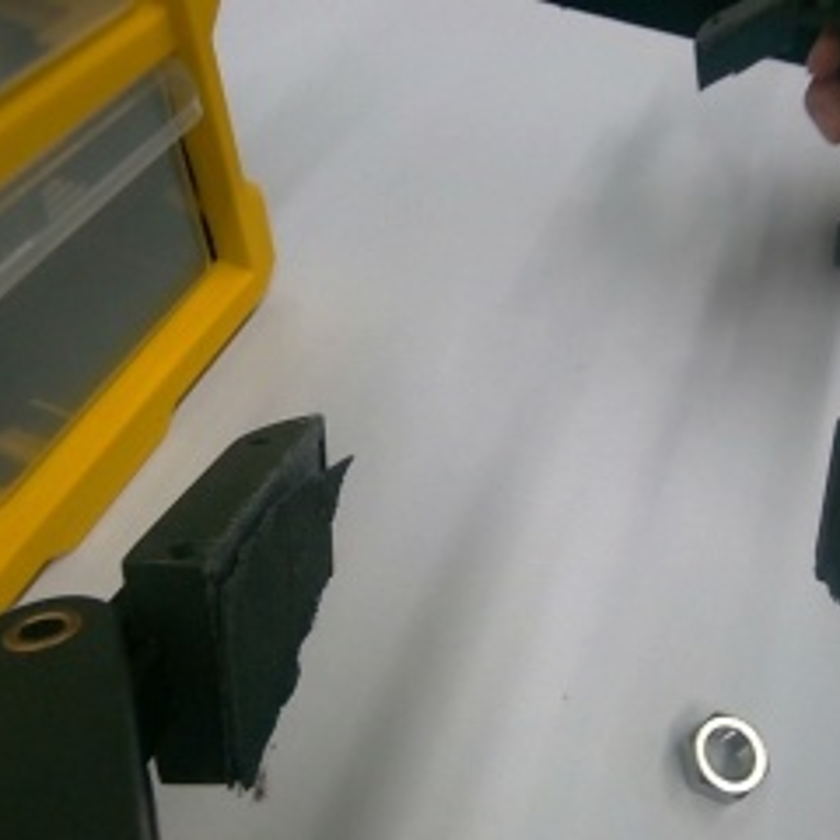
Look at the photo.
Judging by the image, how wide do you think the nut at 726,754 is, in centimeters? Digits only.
2.4
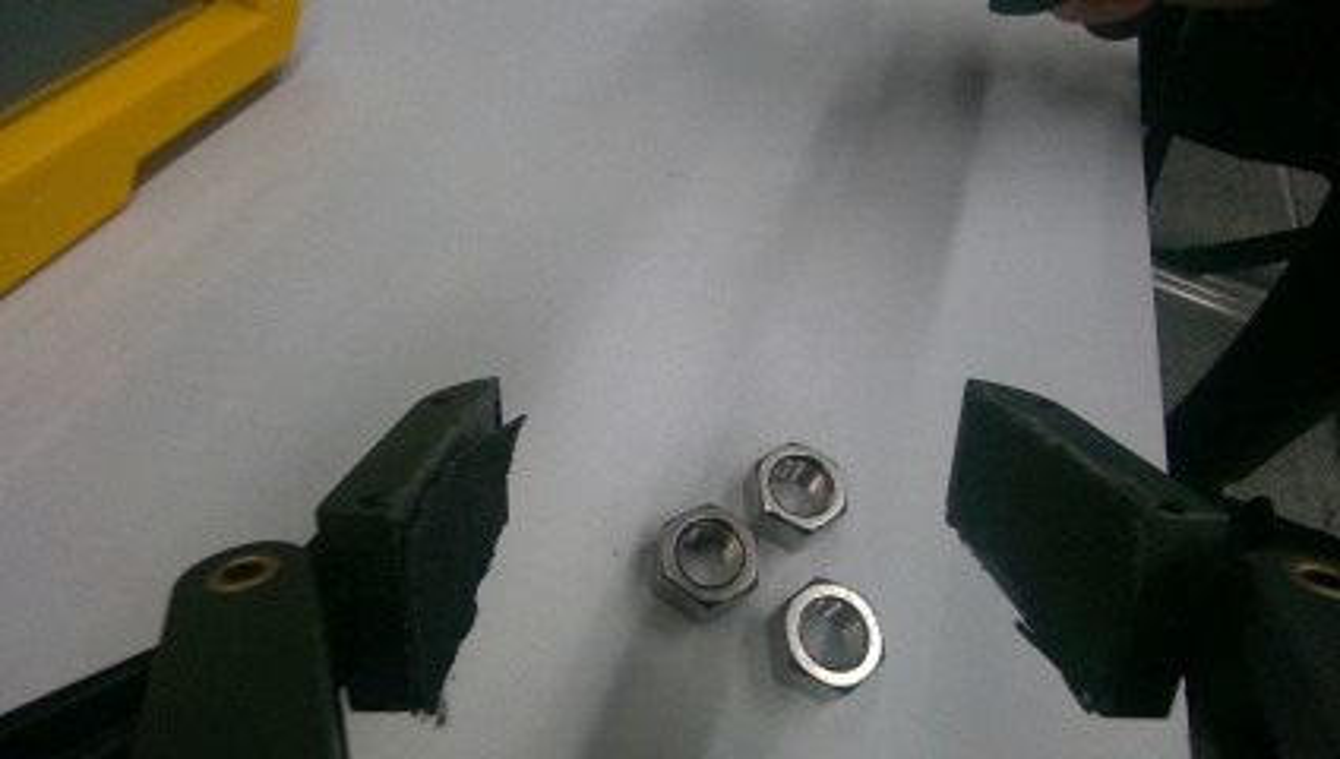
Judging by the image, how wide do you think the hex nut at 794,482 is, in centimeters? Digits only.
2.3
